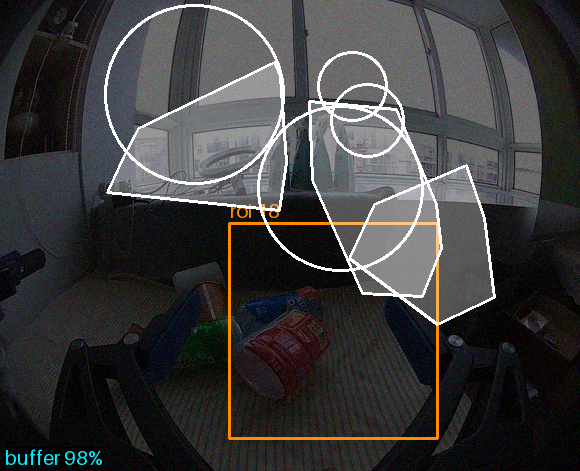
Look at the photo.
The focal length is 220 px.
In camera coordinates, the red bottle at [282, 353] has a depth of 8.0in.
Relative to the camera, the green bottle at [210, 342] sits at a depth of 9.7in.
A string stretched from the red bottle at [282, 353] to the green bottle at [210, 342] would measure 4.2in.
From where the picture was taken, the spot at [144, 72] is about 28.7in away.
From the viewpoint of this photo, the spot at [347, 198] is 18.2in away.
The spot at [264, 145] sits 48.4in from the camera.
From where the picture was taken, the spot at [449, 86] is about 39.3in away.
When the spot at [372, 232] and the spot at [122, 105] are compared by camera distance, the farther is the spot at [122, 105].
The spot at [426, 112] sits 43.0in from the camera.
